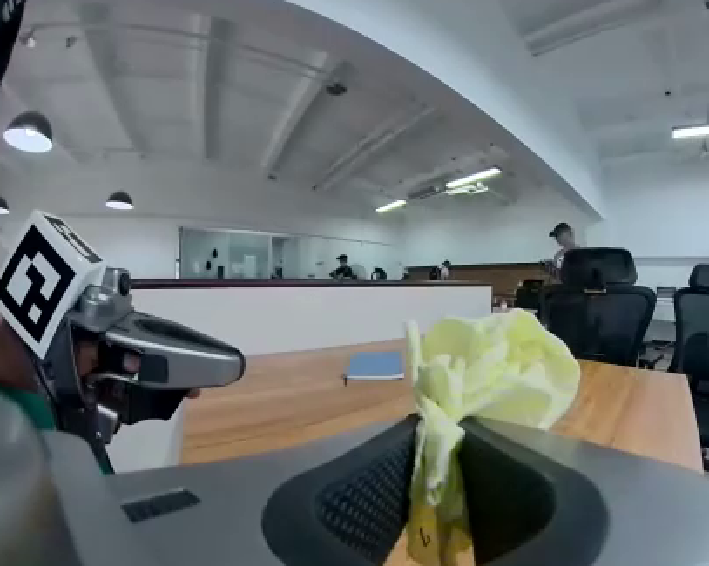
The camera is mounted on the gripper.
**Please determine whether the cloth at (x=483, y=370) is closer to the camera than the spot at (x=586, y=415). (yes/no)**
Yes.

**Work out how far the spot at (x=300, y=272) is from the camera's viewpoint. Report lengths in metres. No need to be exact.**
Around 6.04 metres.

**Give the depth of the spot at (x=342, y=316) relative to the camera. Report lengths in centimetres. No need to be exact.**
Around 99 centimetres.

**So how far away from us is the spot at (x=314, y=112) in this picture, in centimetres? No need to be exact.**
Around 391 centimetres.

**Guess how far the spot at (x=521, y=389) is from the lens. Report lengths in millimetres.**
Around 91 millimetres.

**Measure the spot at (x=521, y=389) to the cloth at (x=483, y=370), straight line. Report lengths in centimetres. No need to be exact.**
Around 2 centimetres.

